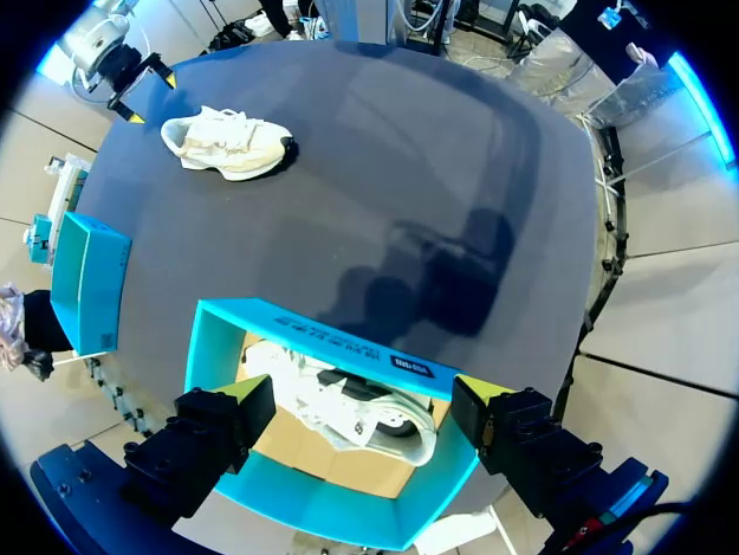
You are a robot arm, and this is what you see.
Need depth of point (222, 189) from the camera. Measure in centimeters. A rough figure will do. 40
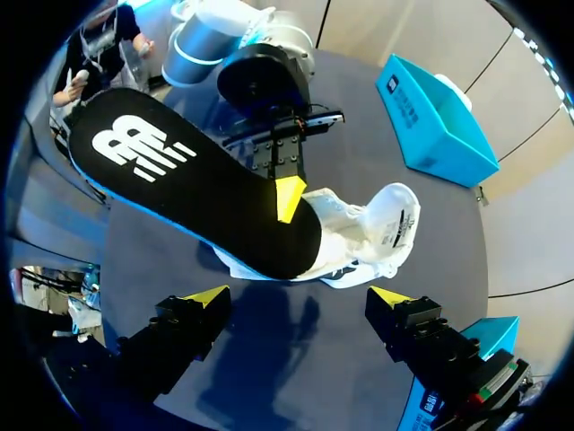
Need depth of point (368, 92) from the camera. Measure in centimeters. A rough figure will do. 45
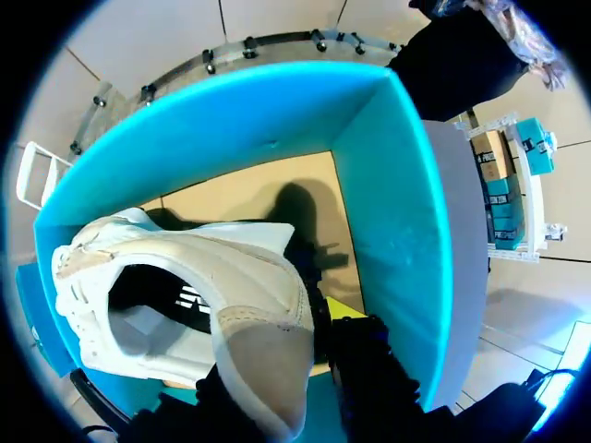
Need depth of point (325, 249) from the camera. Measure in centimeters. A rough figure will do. 22
